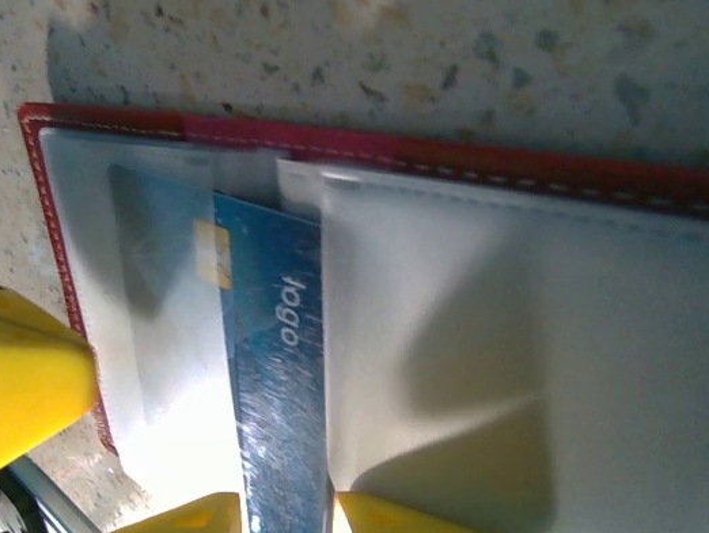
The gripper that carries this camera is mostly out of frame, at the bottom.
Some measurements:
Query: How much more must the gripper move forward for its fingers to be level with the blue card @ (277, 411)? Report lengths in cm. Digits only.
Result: 1.0
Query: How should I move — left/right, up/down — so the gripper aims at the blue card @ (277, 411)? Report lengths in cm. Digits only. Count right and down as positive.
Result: (-0.2, -1.6)
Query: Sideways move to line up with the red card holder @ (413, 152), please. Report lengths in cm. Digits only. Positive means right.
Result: +1.5
